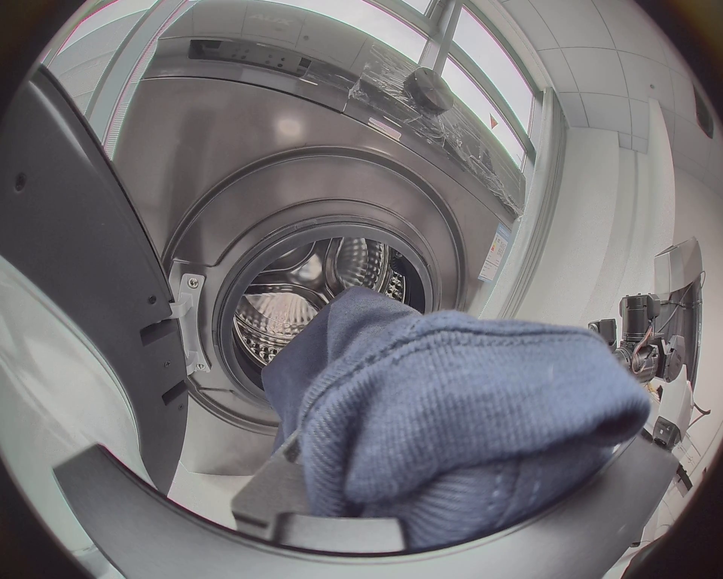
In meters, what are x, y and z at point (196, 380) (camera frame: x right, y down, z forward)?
(-0.226, 0.126, 0.201)

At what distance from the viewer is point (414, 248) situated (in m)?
0.258

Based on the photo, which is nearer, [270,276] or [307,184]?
[307,184]

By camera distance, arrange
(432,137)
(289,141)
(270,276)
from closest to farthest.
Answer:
(289,141), (432,137), (270,276)

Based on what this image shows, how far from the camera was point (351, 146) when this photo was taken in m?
0.171

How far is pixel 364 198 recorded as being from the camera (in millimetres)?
208

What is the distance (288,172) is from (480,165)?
27.0 cm

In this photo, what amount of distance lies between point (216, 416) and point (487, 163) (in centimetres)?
58.2

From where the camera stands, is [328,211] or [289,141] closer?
[289,141]

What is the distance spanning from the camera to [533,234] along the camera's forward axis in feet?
4.606

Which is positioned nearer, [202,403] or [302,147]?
[302,147]

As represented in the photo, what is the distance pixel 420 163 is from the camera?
203 millimetres

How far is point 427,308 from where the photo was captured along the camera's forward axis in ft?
1.031

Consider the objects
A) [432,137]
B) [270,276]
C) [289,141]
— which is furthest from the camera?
[270,276]

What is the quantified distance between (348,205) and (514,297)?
2.159 metres

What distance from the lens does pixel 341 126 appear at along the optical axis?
15.7cm

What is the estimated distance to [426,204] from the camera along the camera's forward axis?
237 millimetres

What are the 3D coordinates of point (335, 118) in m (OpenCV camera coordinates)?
(-0.025, -0.165, 0.151)

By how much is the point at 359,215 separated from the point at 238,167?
13.3cm

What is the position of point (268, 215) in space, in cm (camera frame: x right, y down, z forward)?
(-9.1, -7.2, 17.5)

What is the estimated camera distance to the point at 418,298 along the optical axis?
1.025 ft

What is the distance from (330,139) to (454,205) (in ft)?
0.619

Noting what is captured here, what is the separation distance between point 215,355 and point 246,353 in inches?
3.23
